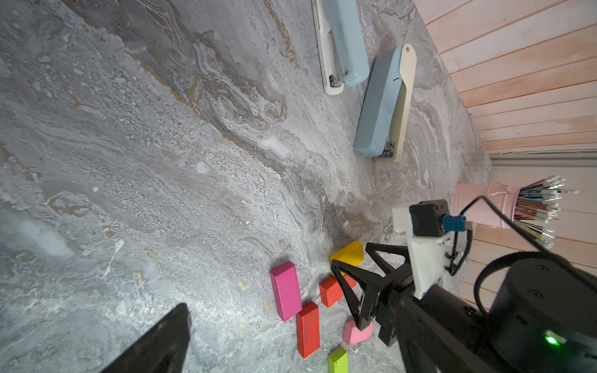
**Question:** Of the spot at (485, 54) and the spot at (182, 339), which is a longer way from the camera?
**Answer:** The spot at (485, 54).

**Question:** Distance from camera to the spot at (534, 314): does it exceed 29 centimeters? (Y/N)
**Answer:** N.

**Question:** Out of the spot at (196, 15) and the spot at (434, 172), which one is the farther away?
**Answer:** The spot at (434, 172).

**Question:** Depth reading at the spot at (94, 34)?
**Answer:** 14.6 centimeters.

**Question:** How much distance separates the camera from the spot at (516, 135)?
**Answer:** 55.1 centimeters.

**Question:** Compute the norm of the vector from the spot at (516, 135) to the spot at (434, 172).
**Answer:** 31.4 centimeters.

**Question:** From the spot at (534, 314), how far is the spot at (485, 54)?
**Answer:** 47.3 centimeters.

